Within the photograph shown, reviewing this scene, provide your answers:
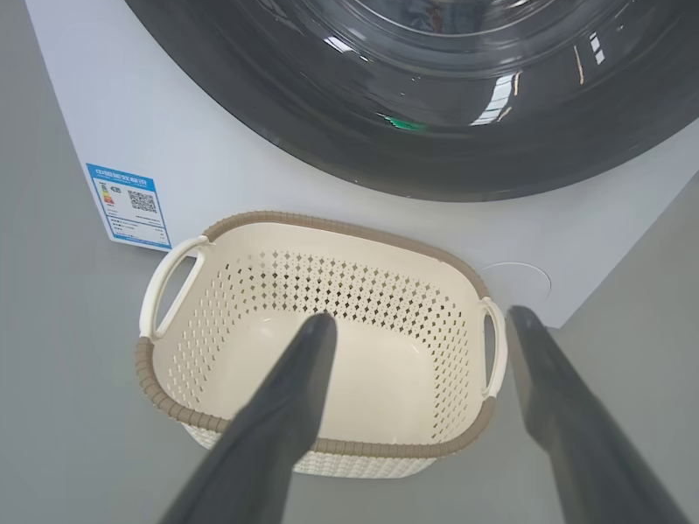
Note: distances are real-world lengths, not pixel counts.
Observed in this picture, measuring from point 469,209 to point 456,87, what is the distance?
138 mm

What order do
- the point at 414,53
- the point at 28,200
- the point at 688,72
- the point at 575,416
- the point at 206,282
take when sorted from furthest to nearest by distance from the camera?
the point at 28,200
the point at 206,282
the point at 414,53
the point at 688,72
the point at 575,416

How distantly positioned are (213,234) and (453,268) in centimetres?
23.8

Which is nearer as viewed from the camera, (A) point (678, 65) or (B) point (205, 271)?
(A) point (678, 65)

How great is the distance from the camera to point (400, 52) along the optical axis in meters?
0.335

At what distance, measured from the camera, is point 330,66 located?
32.9 centimetres

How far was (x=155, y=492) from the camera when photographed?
40.4 cm

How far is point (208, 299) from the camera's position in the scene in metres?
0.450

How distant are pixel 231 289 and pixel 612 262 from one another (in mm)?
425

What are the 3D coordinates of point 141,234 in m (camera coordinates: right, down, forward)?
(-0.233, -0.031, 0.536)

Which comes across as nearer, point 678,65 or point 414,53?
point 678,65

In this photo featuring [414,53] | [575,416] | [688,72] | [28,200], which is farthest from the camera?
[28,200]

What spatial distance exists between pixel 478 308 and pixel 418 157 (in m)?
0.170

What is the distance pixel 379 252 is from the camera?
47.2cm

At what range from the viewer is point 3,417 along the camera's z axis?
1.419ft

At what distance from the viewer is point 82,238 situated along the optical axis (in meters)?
0.573

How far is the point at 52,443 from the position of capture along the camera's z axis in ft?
1.387

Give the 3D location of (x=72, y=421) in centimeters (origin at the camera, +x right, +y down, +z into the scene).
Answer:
(-24.6, 14.3, 43.6)

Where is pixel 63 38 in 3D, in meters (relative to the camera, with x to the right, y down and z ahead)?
(-0.226, -0.179, 0.373)

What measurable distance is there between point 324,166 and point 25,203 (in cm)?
43.5

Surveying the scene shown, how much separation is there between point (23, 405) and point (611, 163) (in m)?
0.556

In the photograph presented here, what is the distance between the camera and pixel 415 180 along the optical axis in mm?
363

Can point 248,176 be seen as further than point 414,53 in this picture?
Yes
